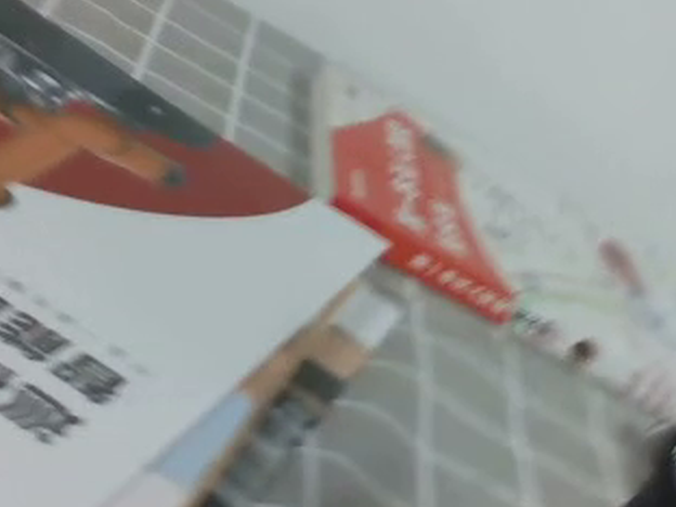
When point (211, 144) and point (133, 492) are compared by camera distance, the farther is point (211, 144).
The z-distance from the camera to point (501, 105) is 31.1 in.
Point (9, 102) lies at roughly 18.5 in from the camera.
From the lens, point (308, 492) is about 15.5 in away.
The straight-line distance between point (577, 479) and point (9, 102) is 10.1 in.
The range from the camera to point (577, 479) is 20.1 in.
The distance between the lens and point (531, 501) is 18.7 in.
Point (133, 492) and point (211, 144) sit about 9.3 in from each other.
